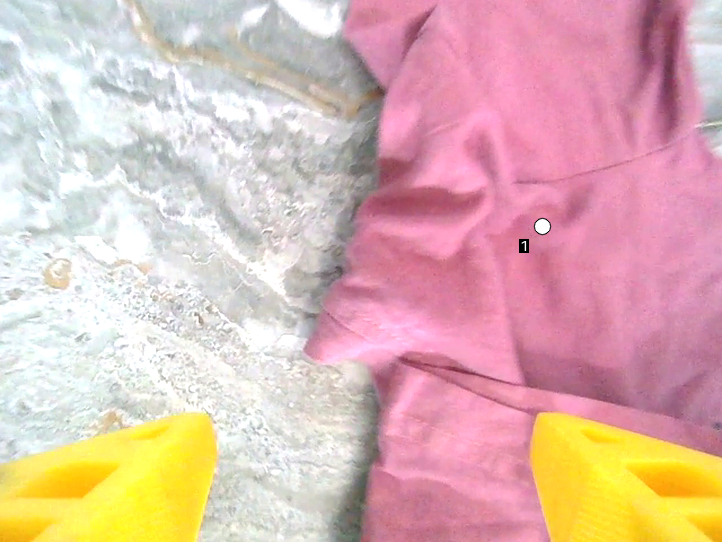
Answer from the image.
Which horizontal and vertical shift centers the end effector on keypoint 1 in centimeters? right: 7.1 cm; up: 0.9 cm
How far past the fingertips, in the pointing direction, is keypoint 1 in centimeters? 10.7 cm
